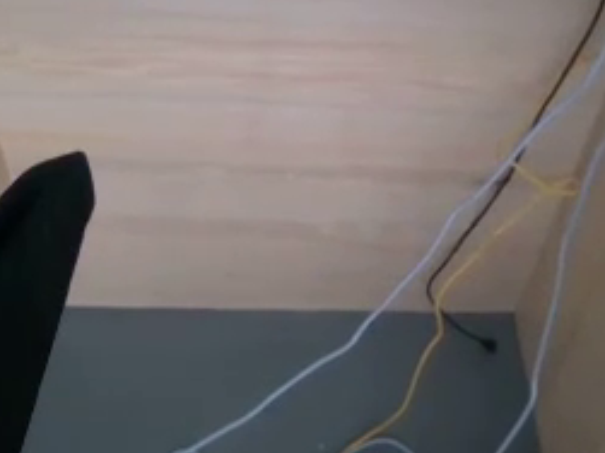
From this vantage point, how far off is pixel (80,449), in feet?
3.9 ft
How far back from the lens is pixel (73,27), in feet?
3.0 ft
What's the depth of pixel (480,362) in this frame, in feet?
4.2 ft
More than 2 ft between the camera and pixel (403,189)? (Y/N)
Y
